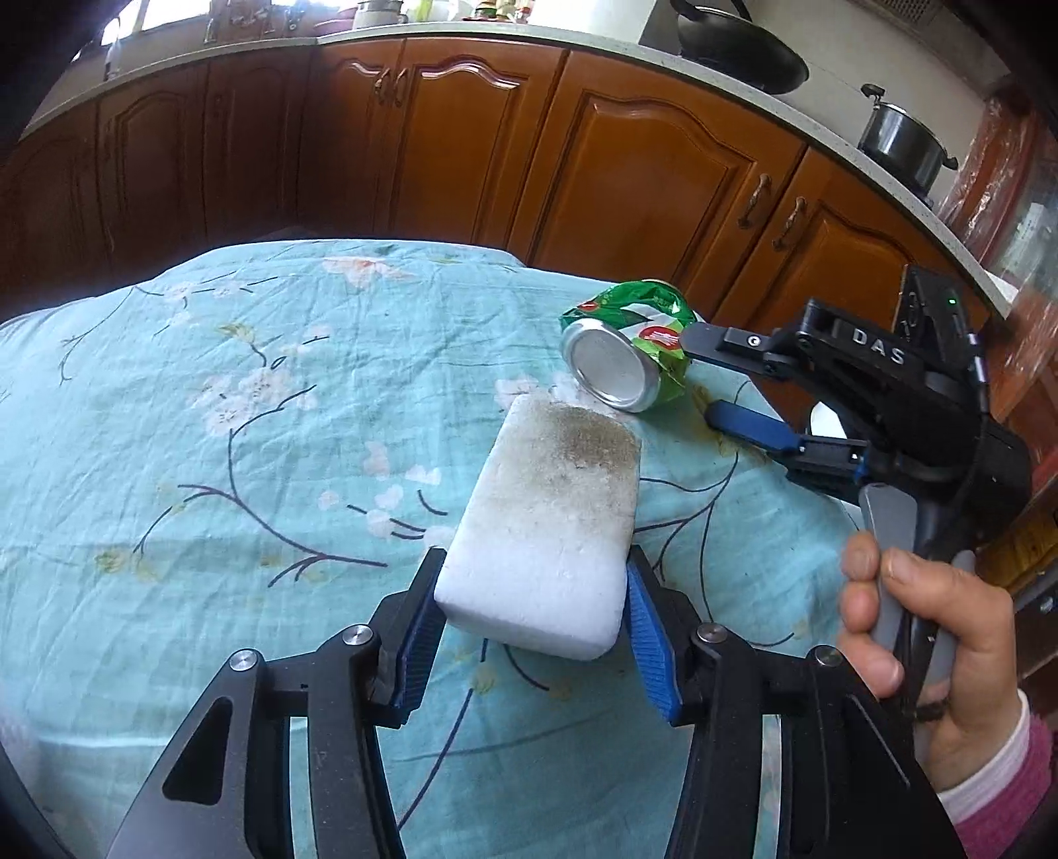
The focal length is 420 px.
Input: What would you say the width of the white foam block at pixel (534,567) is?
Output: I'd say 1.8 inches.
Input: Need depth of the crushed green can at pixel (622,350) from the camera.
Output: It's roughly 7.0 inches from the lens.
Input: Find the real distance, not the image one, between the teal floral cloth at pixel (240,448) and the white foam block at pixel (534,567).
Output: The distance is about 4.5 inches.
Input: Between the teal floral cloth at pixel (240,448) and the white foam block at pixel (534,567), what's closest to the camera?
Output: the white foam block
